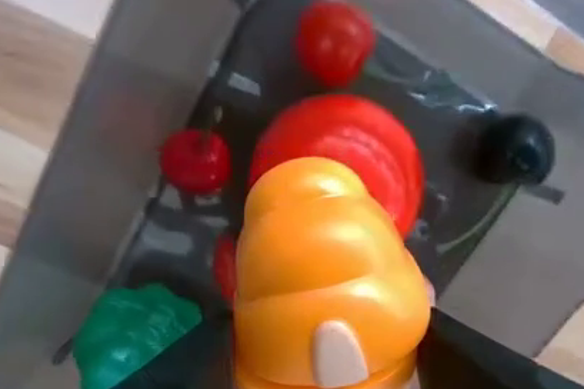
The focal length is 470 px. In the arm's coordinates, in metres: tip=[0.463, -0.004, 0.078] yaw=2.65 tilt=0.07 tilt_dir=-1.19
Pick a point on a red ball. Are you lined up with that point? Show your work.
Red ball: at (357, 135)
Spot straight below the gripper: (333, 329)
Error right in the picture ≈ 0.006 m
Error up in the picture ≈ 0.042 m
Picture right, in the arm's axes = (cos(yaw), sin(yaw)) = (cos(2.65), sin(2.65)) = (-0.882, 0.472)
Picture up, in the arm's axes = (-sin(yaw), cos(yaw)) = (-0.472, -0.882)
Move = error right · picture right + error up · picture up = 0.006 · (-0.882, 0.472) + 0.042 · (-0.472, -0.882) = (-0.025, -0.034) m
Goal = tip + move = (0.463, -0.004) + (-0.025, -0.034) = (0.438, -0.038) m
Length of the move = √((-0.025)² + (-0.034)²) = 0.042 m
Lined up (within 0.02 m)? 0.042 ≥ 0.02, so no
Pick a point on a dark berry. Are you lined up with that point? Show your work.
Dark berry: at (519, 146)
Spot straight below the gripper: (333, 329)
Error right in the picture ≈ 0.062 m
Error up in the picture ≈ 0.037 m
Picture right, in the arm's axes = (cos(yaw), sin(yaw)) = (cos(2.65), sin(2.65)) = (-0.882, 0.472)
Picture up, in the arm's axes = (-sin(yaw), cos(yaw)) = (-0.472, -0.882)
Move = error right · picture right + error up · picture up = 0.062 · (-0.882, 0.472) + 0.037 · (-0.472, -0.882) = (-0.072, -0.003) m
Goal = tip + move = (0.463, -0.004) + (-0.072, -0.003) = (0.391, -0.007) m
Length of the move = √((-0.072)² + (-0.003)²) = 0.072 m
Lined up (within 0.02 m)? 0.072 ≥ 0.02, so no
